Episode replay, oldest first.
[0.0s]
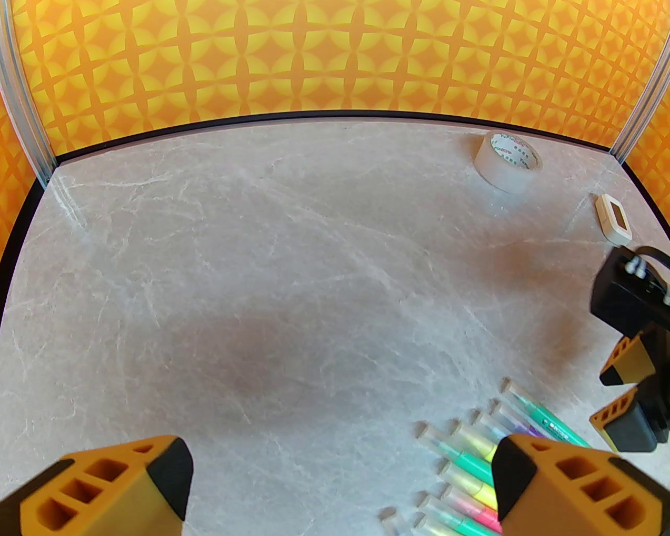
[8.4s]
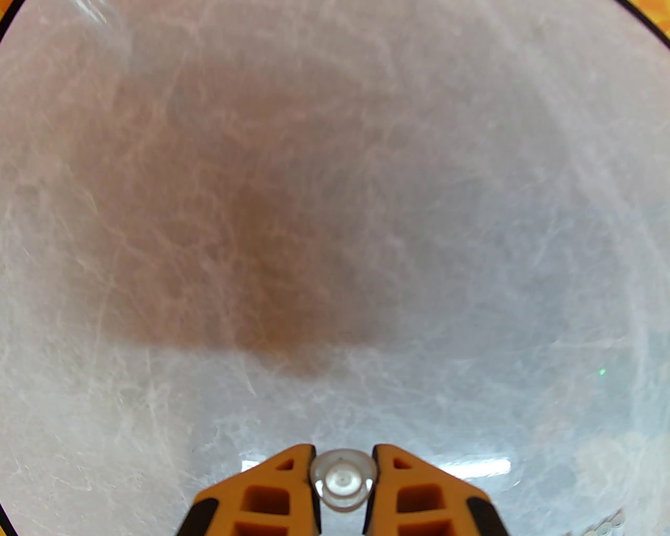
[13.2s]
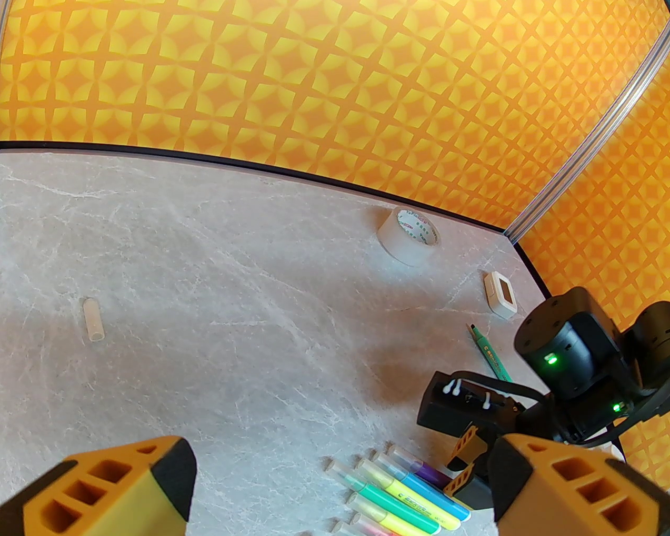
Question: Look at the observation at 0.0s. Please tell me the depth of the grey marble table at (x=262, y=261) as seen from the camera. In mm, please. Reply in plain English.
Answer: Roughly 330 mm from the viewpoint.

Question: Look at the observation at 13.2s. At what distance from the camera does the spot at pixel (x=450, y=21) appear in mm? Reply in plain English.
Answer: 413 mm from the camera.

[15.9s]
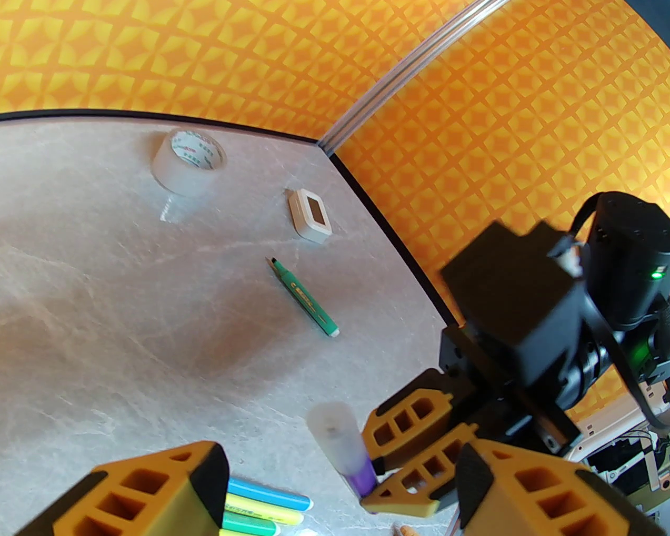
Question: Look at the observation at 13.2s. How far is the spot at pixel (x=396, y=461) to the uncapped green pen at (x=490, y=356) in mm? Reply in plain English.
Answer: Roughly 243 mm.

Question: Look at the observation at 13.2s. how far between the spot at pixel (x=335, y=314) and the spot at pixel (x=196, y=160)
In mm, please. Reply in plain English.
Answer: About 309 mm, straight-line.

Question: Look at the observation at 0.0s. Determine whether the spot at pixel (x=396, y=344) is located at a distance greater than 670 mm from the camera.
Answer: No

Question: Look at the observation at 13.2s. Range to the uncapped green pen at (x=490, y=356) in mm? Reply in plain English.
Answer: Estimated at 465 mm.

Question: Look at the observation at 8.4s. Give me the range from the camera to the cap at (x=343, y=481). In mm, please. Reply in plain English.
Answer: Roughly 67 mm from the viewpoint.

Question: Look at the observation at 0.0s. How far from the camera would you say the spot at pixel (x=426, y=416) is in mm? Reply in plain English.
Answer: Close to 260 mm.

